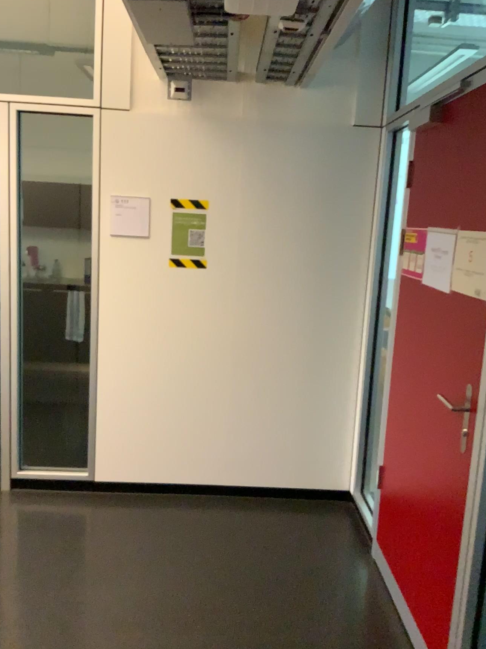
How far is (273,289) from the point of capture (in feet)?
11.1

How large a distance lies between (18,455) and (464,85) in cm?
396

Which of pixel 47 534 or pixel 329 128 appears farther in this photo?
pixel 329 128

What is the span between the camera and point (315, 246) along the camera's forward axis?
3332 mm

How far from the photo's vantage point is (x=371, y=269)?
10.9 feet

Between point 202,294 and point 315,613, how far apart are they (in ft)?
5.52

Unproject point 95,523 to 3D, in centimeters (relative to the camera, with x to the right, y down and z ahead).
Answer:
(-77, 103, 316)

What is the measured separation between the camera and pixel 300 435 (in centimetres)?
352

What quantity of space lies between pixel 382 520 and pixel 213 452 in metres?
1.06

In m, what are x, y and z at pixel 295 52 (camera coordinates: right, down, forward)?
(0.22, -1.15, 2.52)

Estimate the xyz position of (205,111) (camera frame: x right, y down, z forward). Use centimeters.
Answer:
(-20, -113, 319)

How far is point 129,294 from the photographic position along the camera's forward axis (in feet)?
10.9

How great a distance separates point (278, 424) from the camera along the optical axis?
11.5 feet

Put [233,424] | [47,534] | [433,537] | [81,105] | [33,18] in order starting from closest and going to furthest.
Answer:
[433,537], [81,105], [47,534], [233,424], [33,18]

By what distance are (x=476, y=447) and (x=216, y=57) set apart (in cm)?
188

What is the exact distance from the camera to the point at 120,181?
323 centimetres

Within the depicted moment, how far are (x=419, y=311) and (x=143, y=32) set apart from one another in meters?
1.53

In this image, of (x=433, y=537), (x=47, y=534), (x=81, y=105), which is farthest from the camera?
(x=47, y=534)

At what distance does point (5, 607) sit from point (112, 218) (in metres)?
1.90

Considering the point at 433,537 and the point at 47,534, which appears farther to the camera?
the point at 47,534

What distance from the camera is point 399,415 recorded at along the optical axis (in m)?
2.72

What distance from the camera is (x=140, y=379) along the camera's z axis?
3.42 meters

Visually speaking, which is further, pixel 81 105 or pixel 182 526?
pixel 182 526
